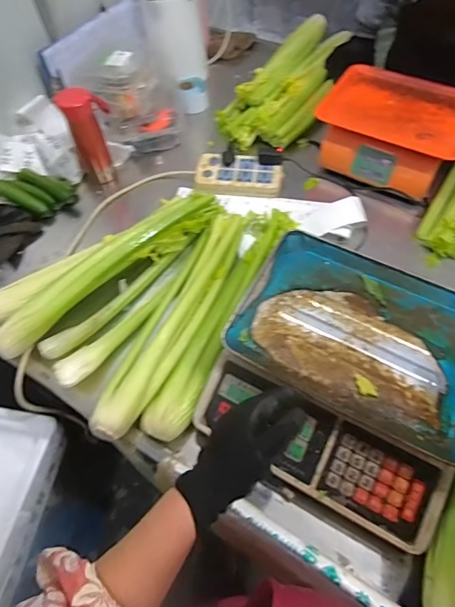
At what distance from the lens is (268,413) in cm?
42.2

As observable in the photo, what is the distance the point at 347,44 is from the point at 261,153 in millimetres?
414

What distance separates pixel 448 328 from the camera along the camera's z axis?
1.868 ft

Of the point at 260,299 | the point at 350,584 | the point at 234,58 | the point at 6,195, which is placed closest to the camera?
the point at 350,584

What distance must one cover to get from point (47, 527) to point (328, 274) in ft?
2.490

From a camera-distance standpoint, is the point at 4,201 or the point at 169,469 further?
the point at 4,201

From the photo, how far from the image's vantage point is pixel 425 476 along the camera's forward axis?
1.681ft

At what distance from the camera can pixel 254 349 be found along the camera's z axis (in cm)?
56.2

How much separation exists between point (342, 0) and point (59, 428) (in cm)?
133.5

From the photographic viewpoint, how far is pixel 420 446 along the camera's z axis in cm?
49.4

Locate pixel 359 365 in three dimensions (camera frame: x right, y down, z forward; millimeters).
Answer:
(175, 78, 551)

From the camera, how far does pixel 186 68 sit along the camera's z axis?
0.950 meters

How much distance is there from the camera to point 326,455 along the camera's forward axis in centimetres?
54.2

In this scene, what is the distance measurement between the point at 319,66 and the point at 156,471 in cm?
96.6

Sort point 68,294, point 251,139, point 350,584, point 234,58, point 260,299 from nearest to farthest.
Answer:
point 350,584, point 260,299, point 68,294, point 251,139, point 234,58

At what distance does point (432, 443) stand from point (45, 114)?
942mm

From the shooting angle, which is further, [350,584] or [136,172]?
[136,172]

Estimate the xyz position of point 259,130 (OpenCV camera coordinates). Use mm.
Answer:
(74, -398, 890)

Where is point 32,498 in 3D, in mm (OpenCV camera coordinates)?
(-310, 303, 708)

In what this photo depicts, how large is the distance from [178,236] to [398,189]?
449mm

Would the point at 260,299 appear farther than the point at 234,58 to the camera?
No

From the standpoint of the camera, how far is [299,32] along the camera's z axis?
1.006 metres

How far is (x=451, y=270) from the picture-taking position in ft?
2.391
